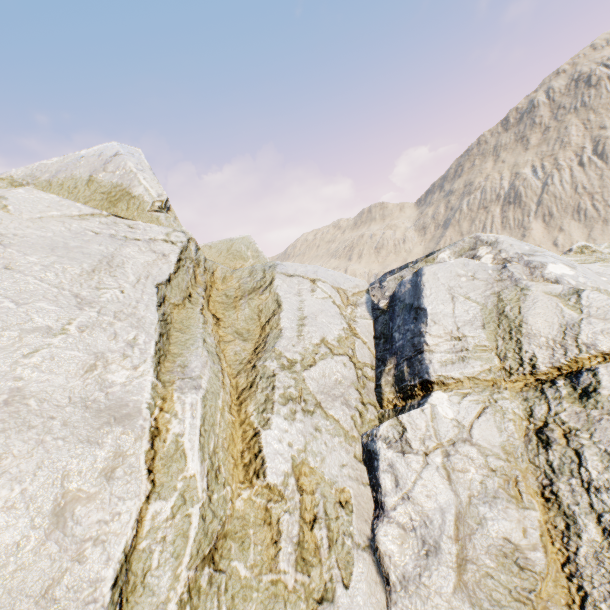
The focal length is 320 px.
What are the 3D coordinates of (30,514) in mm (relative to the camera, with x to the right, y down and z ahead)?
(-2559, 1958, 3039)

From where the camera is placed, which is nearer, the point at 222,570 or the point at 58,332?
the point at 222,570

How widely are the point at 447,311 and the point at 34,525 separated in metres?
6.84

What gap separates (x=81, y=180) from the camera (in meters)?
8.03

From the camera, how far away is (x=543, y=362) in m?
5.33

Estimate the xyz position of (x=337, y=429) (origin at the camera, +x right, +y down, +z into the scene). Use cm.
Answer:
(61, 229, 587)

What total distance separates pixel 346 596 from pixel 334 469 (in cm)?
156

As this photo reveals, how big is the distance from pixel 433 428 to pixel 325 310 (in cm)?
380

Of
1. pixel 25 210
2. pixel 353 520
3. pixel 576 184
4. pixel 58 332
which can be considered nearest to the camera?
pixel 58 332

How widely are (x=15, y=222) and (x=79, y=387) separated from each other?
3450 mm

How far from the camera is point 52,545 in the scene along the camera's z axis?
9.73ft

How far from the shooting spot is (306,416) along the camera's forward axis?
18.8ft

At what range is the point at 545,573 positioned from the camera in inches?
154

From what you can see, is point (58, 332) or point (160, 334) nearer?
point (58, 332)

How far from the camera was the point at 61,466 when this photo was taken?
3399 millimetres

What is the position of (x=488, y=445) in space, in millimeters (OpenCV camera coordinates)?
(2869, 2194, 4934)

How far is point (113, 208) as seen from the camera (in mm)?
7759

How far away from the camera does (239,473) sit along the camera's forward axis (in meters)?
4.88

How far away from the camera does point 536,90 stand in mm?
78813

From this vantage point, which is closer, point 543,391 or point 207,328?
point 543,391

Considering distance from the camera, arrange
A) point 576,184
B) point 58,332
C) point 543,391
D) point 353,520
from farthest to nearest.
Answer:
point 576,184, point 543,391, point 353,520, point 58,332

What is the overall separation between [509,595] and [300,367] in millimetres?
4350

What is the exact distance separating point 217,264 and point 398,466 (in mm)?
6238
